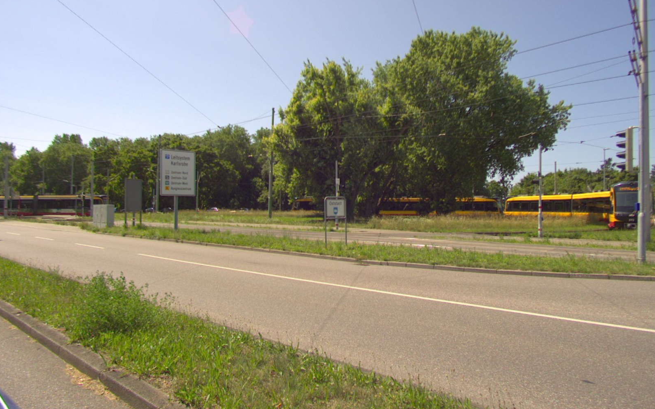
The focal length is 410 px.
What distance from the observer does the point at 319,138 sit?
36.3 meters

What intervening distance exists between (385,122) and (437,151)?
610 cm

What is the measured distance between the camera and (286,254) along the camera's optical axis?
46.7 ft

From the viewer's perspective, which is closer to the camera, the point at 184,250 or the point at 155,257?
the point at 155,257

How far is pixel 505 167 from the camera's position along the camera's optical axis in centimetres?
3714

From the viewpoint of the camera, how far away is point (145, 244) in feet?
60.3

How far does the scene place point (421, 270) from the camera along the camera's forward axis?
10.6 metres

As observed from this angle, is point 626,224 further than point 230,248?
Yes

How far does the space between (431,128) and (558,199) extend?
20690 mm

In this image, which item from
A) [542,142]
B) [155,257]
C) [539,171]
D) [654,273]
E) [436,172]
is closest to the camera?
[654,273]

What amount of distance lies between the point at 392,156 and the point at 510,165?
10.4 metres

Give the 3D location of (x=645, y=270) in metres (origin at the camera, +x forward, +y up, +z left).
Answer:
(9.25, -1.44, -7.18)

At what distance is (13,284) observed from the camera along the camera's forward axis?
285 inches

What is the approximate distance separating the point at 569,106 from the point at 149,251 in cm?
3626

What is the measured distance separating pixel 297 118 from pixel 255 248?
22.5m

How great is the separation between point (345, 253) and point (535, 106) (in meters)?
30.6

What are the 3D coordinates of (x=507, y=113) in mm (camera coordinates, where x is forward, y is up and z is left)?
(35673, 7721, -15758)

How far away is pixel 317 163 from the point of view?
119 ft

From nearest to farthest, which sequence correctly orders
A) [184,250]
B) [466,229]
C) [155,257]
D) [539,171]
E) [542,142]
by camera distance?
[155,257]
[184,250]
[539,171]
[466,229]
[542,142]

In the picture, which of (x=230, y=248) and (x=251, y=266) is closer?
(x=251, y=266)

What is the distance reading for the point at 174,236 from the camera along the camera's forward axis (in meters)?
19.9

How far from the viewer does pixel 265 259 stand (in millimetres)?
12864

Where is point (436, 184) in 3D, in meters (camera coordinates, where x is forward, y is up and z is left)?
(42.47, 2.02, -11.33)
